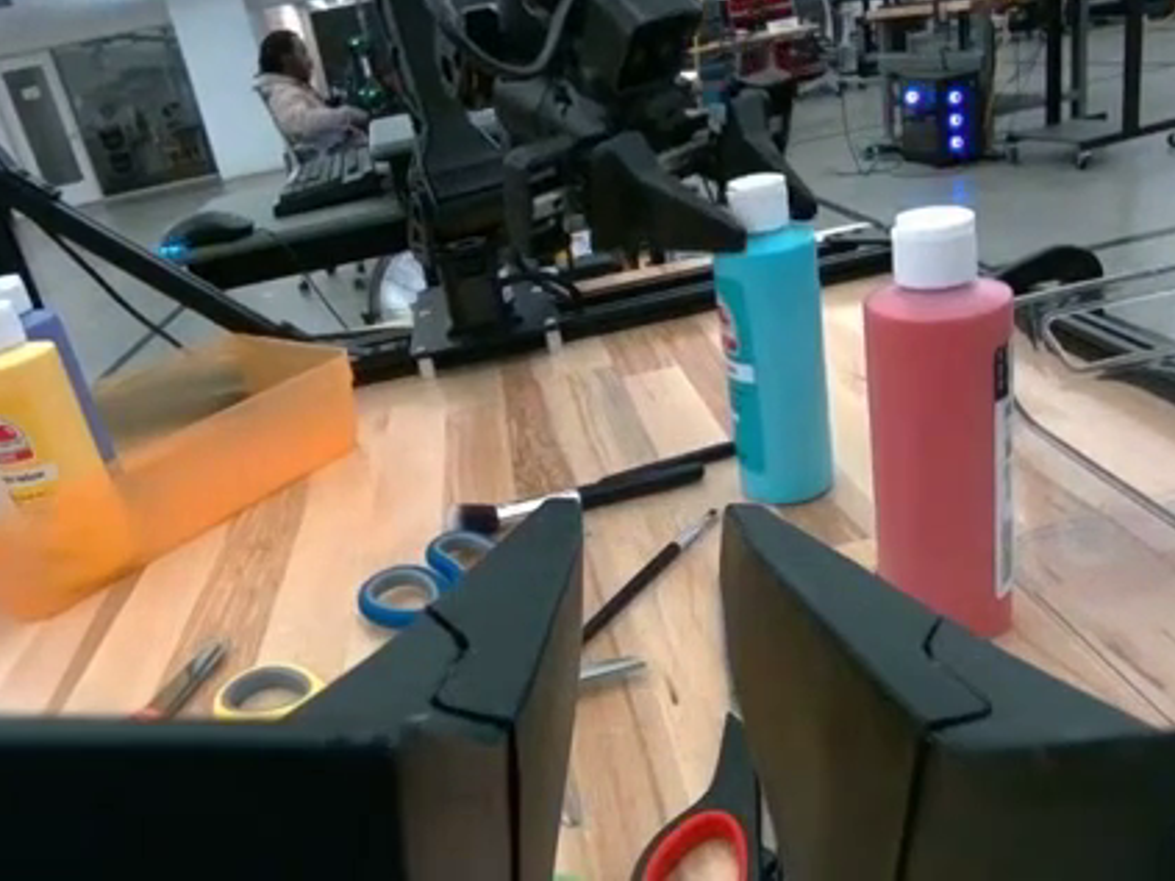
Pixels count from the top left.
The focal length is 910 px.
true width of the white cap @ (937, 229): 3 centimeters
real distance the white cap @ (937, 229) to the pink bottle @ (943, 312): 3 centimeters
